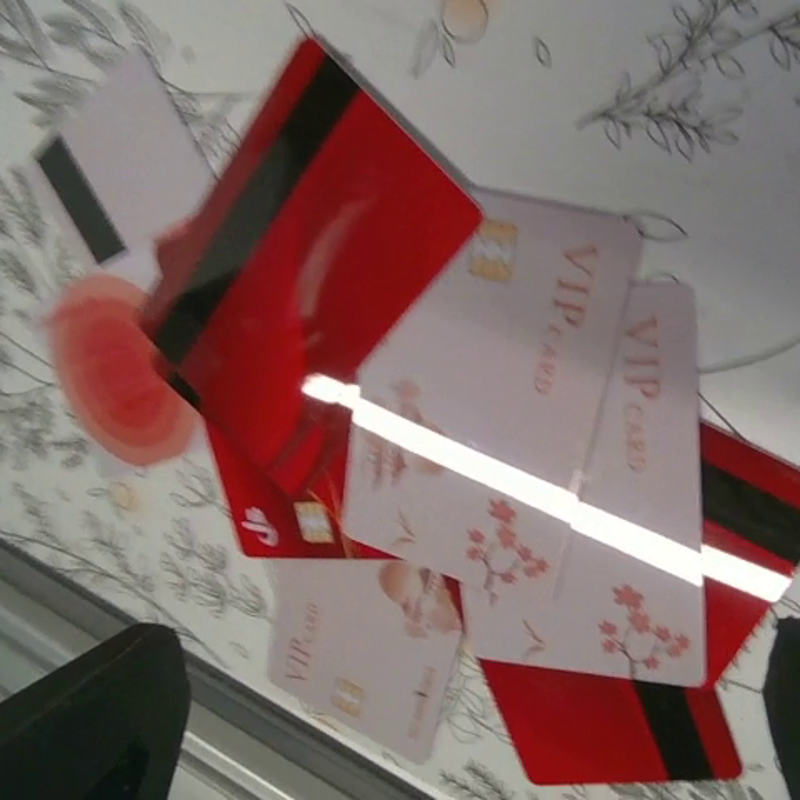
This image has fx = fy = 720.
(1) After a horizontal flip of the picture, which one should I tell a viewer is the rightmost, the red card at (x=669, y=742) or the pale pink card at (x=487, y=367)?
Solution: the pale pink card
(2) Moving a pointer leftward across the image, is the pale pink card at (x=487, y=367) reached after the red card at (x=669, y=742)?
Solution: yes
